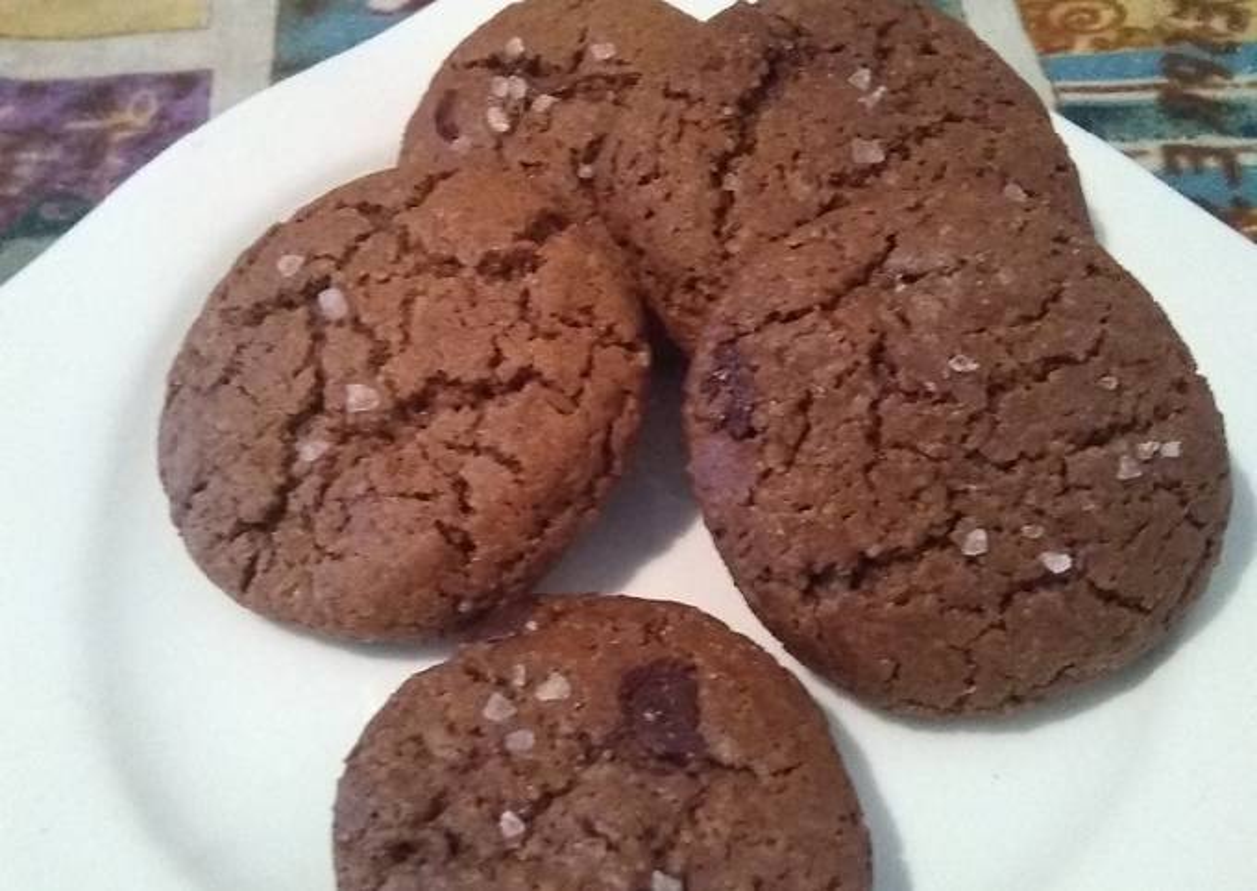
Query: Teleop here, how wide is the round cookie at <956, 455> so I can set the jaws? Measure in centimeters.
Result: approx. 7 cm
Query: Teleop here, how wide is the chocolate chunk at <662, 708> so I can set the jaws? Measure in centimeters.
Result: approx. 1 cm
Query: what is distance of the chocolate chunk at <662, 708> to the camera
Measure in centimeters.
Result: approx. 25 cm
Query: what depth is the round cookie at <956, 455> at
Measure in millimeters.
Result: approx. 260 mm
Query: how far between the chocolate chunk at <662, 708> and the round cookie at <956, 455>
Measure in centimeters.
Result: approx. 5 cm
